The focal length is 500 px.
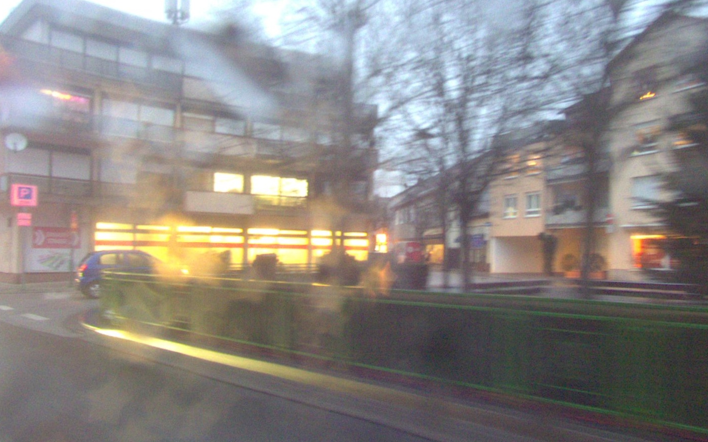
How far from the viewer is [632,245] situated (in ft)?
85.0

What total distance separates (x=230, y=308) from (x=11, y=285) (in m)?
21.6

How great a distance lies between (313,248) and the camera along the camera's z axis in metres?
30.7

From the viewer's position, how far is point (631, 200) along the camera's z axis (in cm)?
2610

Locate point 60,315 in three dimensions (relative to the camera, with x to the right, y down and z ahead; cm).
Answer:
(-677, 213, 1153)

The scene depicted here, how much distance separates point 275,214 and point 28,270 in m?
12.0

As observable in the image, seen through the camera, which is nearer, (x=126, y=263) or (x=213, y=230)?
(x=126, y=263)

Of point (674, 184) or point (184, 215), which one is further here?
point (184, 215)

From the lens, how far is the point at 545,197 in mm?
31925

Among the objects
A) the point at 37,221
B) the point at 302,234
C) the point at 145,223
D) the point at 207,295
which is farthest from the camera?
the point at 302,234

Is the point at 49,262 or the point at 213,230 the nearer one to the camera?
the point at 49,262

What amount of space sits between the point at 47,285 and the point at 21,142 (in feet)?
20.9

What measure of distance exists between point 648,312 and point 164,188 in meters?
29.0

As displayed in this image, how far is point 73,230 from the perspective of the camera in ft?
68.6

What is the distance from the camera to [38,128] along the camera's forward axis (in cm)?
2214

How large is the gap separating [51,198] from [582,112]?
883 inches

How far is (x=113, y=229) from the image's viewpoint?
2570 cm

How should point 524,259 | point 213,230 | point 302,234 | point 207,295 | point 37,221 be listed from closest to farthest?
point 207,295 → point 37,221 → point 213,230 → point 302,234 → point 524,259

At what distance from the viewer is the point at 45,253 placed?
23702 millimetres

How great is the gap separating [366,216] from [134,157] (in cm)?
1369

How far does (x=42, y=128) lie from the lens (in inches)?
875

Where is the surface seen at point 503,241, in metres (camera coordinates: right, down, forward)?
(10.85, 1.45, 36.22)

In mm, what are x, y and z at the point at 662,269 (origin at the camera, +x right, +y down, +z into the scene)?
(7174, 1111, 11611)
